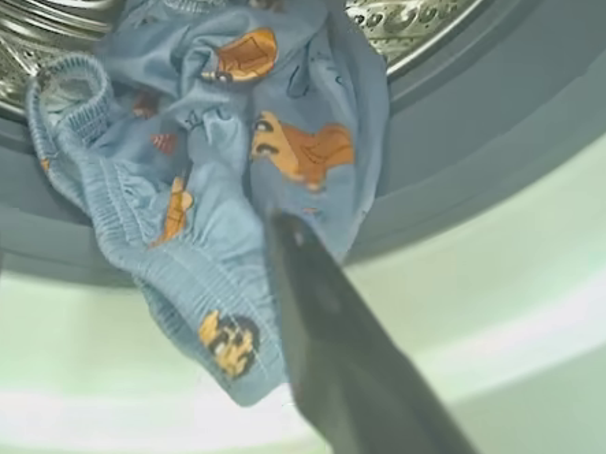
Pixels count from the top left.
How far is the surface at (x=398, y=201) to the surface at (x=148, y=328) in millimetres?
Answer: ~103 mm
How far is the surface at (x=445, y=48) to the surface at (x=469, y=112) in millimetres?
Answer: ~45 mm
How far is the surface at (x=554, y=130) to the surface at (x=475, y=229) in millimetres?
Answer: ~45 mm
